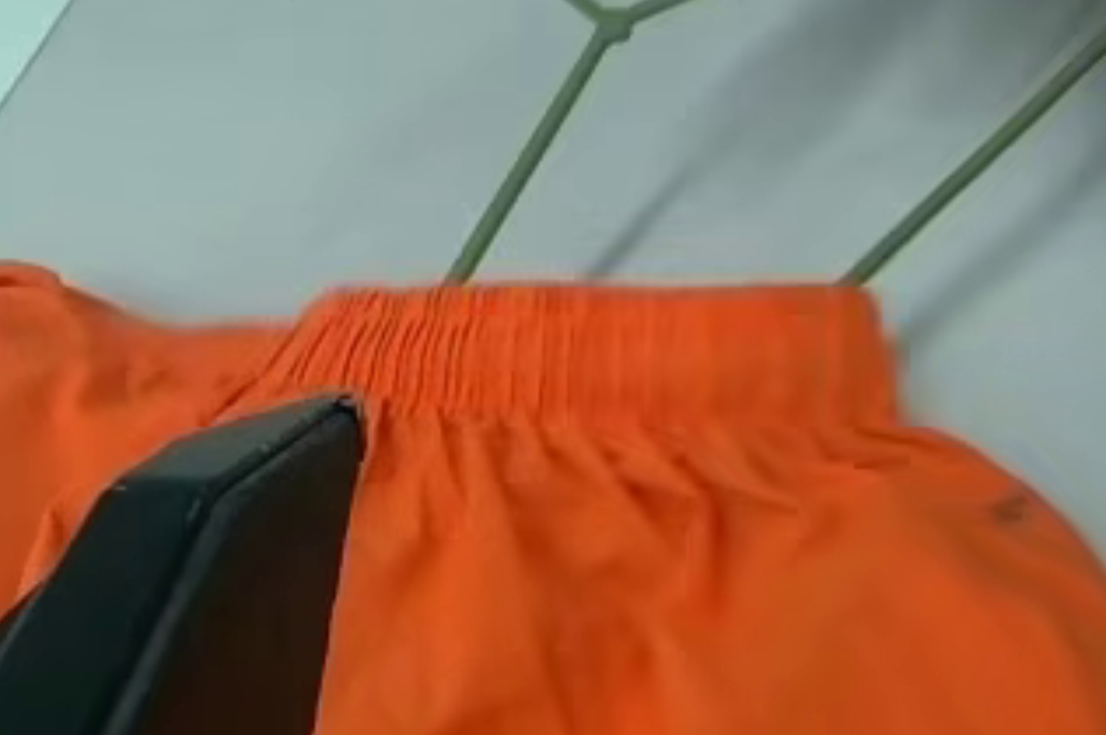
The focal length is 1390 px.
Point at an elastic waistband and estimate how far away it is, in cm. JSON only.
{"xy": [481, 351], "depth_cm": 29.8}
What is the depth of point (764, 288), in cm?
29.3
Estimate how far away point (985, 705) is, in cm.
22.3
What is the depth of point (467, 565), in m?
0.265
